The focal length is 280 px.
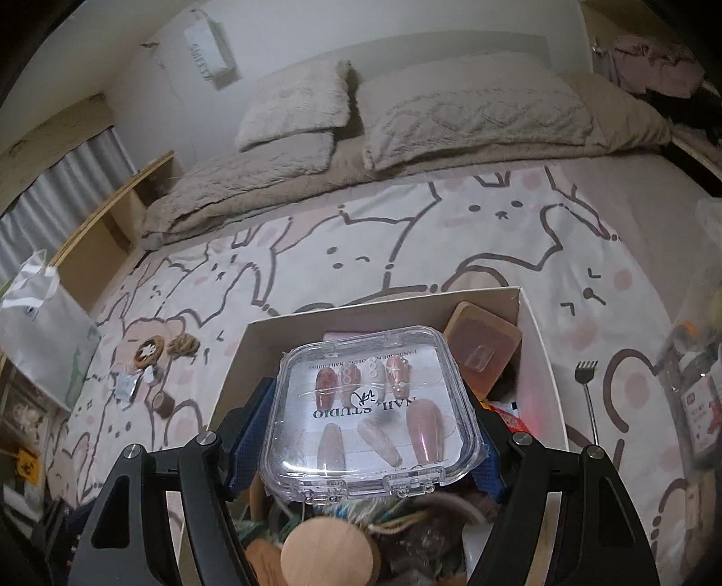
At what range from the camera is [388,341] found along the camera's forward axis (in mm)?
123

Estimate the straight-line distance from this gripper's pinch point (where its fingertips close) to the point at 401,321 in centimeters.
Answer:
12.3

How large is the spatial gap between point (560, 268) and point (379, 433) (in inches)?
14.47

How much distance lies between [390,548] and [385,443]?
12.2cm

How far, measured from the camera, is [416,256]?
425mm

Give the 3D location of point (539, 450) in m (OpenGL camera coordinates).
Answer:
(0.050, -0.040, -0.061)

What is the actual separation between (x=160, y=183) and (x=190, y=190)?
26.08 inches

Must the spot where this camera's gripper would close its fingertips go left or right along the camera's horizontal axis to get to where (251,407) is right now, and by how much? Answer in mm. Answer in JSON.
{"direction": "left", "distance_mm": 41}

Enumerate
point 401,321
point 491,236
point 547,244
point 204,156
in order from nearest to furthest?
point 401,321 < point 547,244 < point 491,236 < point 204,156

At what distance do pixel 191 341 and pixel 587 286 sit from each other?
0.641 metres

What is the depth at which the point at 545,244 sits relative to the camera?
1.155 feet

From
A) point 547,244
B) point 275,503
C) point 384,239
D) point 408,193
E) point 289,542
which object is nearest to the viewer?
point 289,542

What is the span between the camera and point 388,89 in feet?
2.088

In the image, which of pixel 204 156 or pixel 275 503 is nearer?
pixel 275 503

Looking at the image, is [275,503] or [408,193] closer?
[275,503]

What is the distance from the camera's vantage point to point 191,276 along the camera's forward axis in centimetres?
64.0

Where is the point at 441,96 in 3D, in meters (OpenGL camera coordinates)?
(0.205, 0.560, -0.548)

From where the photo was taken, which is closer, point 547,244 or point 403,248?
point 547,244

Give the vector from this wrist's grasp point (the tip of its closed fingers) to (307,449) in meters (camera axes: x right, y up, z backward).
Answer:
(-0.020, -0.011, 0.043)

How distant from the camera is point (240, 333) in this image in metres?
0.429

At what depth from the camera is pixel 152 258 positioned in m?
0.804

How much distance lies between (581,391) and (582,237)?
0.856 feet

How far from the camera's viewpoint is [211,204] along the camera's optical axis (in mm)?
739

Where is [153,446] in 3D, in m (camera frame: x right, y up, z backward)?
(-0.349, -0.226, -0.322)

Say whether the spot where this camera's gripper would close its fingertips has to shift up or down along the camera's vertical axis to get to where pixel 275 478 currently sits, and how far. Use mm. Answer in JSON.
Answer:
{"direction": "down", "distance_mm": 20}

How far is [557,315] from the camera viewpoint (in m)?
0.278

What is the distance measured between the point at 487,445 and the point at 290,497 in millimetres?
65
